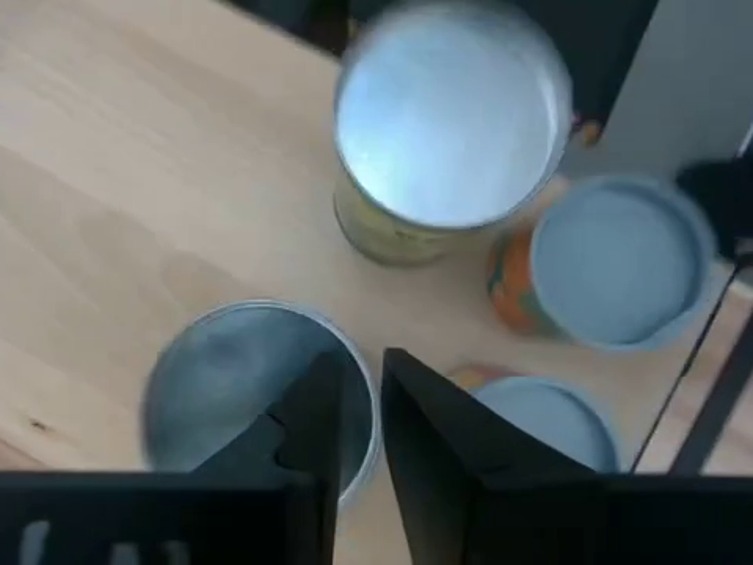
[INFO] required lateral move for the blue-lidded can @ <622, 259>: Right
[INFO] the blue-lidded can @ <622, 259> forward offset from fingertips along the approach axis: 3.2 inches
